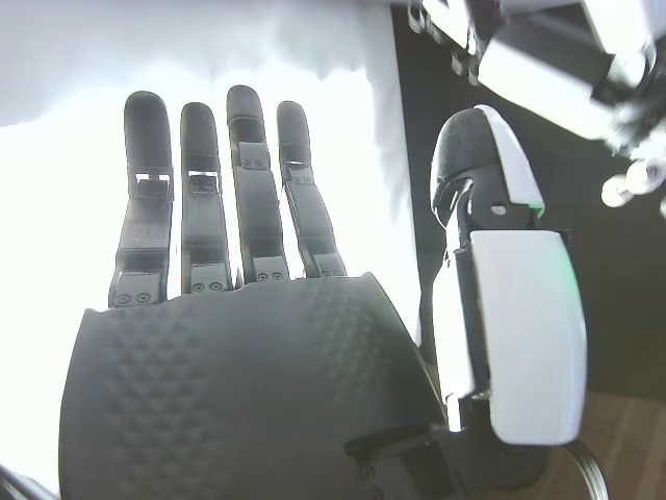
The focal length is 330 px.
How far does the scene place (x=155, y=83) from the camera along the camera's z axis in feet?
1.12
